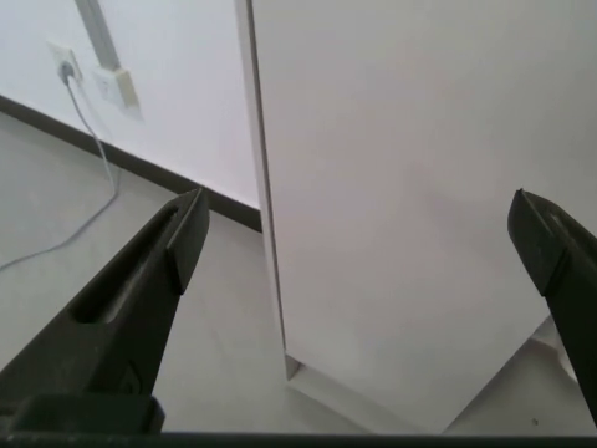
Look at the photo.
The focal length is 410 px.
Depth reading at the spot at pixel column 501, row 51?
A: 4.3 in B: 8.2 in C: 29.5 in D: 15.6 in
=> B: 8.2 in
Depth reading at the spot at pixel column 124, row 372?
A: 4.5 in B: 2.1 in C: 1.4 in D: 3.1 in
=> D: 3.1 in
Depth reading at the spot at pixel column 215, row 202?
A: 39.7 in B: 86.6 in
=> A: 39.7 in
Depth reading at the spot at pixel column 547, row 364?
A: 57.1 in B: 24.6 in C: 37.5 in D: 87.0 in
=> B: 24.6 in
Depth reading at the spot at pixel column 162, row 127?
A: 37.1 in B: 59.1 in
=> A: 37.1 in
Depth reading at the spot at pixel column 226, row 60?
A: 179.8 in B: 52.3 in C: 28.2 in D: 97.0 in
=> C: 28.2 in
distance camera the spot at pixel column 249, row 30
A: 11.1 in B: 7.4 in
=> A: 11.1 in
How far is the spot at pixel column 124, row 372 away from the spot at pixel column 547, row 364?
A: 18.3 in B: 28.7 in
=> B: 28.7 in
